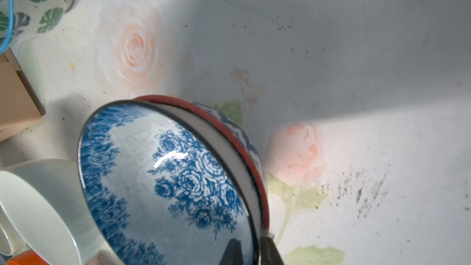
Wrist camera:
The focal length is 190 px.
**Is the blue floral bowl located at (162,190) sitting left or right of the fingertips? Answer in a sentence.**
The blue floral bowl located at (162,190) is positioned to the gripper's left.

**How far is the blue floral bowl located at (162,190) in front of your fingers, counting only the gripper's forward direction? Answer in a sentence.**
The approach-axis offset between the TCP and the blue floral bowl located at (162,190) is 4.7 cm.

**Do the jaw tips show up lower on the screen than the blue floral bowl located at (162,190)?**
Yes.

